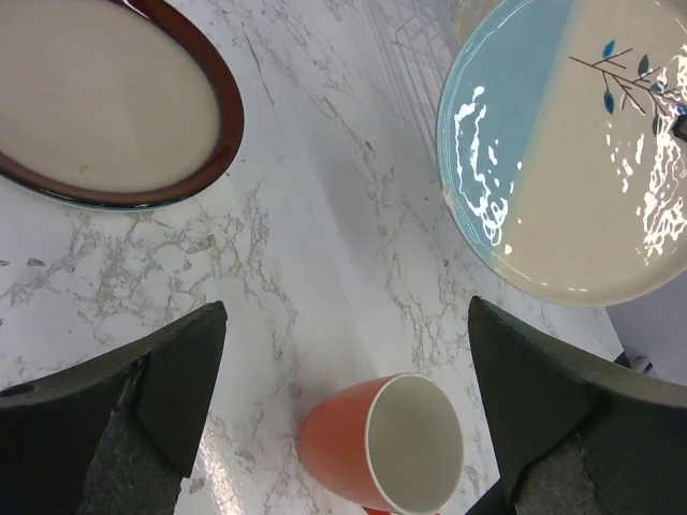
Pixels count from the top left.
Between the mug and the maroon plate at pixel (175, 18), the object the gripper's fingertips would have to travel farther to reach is the maroon plate.
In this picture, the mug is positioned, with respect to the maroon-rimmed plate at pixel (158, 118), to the right.
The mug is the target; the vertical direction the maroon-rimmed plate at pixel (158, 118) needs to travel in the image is down.
